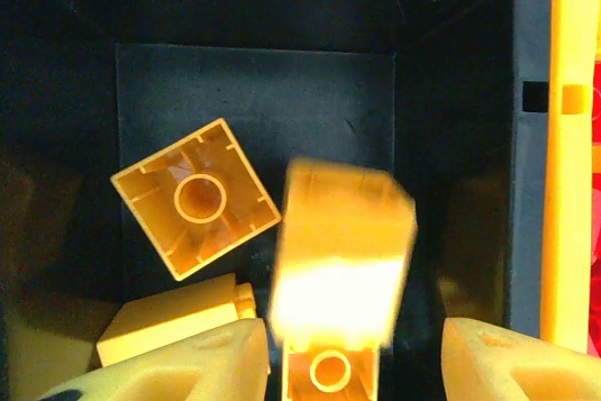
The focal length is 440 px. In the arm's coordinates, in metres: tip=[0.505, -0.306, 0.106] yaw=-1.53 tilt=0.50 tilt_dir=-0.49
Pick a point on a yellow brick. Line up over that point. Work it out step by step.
Yellow brick: at (337, 254)
Where the gripper would land: (326, 302)
Error right in the picture ≈ 0.002 m
Error up in the picture ≈ 0.014 m
Picture right, in the arm's axes = (cos(yaw), sin(yaw)) = (cos(-1.53), sin(-1.53)) = (0.041, -0.999)
Picture up, in the arm's axes = (-sin(yaw), cos(yaw)) = (0.999, 0.041)
Move = error right · picture right + error up · picture up = 0.002 · (0.041, -0.999) + 0.014 · (0.999, 0.041) = (0.014, -0.001) m
Target = tip + move = (0.505, -0.306) + (0.014, -0.001) = (0.519, -0.307) m
Distance to move = √(0.014² + (-0.001)²) = 0.014 m
Lined up already (within 0.02 m)? 0.014 < 0.02, so yes
